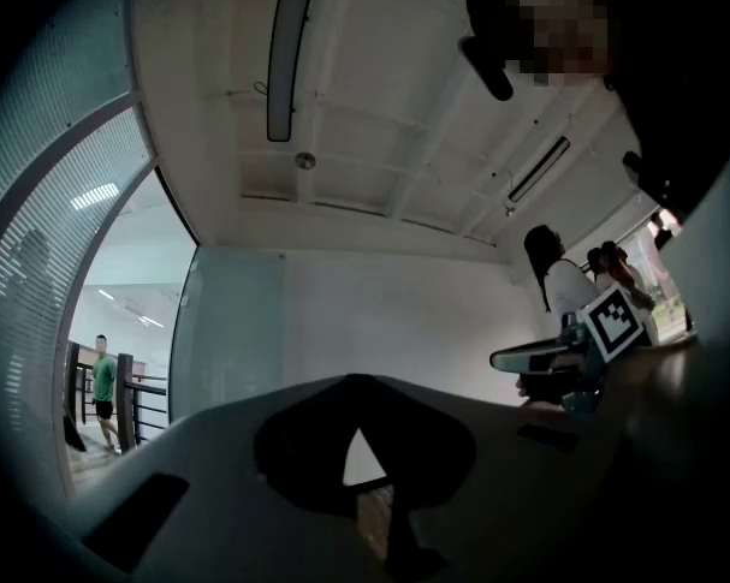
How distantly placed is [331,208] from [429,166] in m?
1.576

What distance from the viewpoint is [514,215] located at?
2.947 m

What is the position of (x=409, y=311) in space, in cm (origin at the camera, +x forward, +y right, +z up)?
(205.8, 51.2, -23.7)

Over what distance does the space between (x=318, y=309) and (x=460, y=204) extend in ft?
9.804

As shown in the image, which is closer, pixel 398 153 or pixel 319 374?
pixel 319 374

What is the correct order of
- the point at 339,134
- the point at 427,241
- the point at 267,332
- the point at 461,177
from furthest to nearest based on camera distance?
the point at 427,241
the point at 461,177
the point at 339,134
the point at 267,332

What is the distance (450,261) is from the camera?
266.5 cm

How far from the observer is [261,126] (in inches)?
59.74

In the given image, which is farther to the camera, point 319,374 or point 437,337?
point 437,337

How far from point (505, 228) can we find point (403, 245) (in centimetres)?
264.0

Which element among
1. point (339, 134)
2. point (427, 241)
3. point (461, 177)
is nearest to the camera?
point (339, 134)

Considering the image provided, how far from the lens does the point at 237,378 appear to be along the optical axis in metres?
1.161

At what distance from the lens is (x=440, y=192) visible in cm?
262.9

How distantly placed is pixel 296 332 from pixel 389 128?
255.2 cm

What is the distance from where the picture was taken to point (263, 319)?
1416 mm

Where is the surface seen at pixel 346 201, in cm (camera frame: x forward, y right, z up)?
(276.1, -29.2, 147.7)

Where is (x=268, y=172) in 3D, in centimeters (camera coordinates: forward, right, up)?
(214.3, -139.1, 172.3)

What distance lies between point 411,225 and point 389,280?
1.380m

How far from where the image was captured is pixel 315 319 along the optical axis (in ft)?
5.612

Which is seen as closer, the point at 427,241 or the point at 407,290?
the point at 407,290

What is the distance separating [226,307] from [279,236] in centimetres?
125.8

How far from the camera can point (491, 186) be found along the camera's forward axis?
91.92 inches

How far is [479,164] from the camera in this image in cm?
208.3
